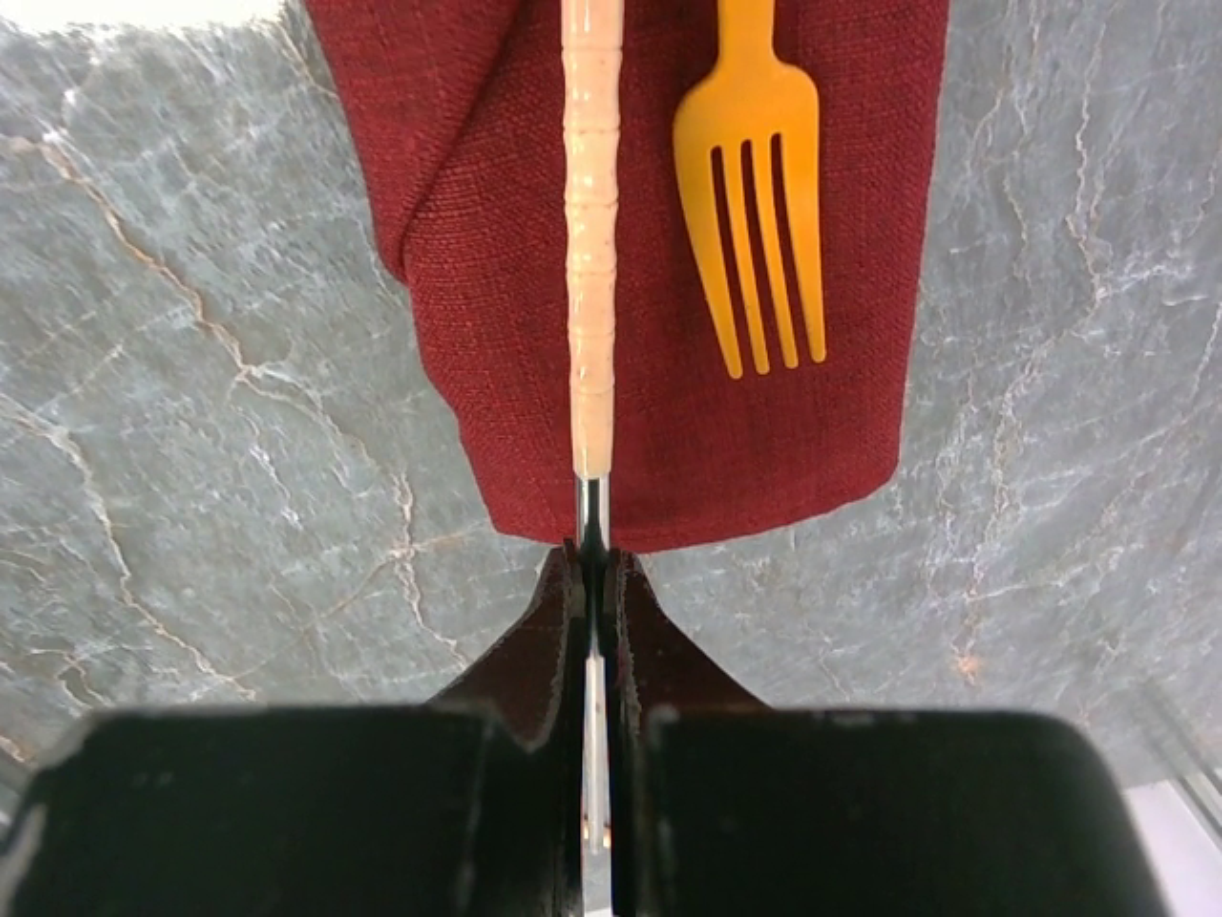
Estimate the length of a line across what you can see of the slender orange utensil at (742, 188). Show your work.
Physical size ≈ 2.2 cm
Opposite edges: (679, 190), (815, 186)
Apparent size = √((815 - 679)² + (190 - 186)²) = 136 px
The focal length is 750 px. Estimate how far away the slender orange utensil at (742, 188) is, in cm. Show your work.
Depth = focal length · physical size / apparent size = 750 · 2.2 / 136 = 12.1 cm
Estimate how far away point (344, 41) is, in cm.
9.7
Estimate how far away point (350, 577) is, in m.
0.21
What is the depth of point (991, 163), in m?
0.16
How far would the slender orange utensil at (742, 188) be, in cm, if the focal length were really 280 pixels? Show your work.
Depth = focal length · physical size / apparent size = 280 · 2.2 / 136 = 4.5 cm
